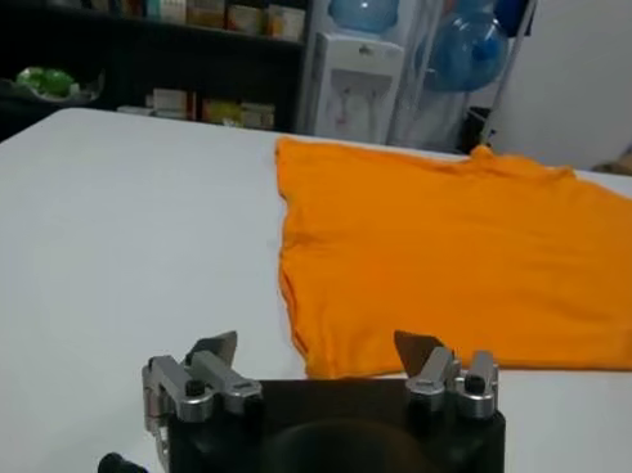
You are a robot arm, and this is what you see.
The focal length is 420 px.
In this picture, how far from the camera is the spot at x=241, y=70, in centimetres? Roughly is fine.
184
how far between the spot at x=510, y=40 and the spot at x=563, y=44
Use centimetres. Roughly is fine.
56
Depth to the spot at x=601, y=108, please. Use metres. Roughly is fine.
2.13
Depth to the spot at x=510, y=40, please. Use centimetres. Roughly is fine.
161
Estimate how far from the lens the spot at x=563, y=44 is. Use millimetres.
1970
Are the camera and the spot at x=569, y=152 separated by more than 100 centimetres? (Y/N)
Y
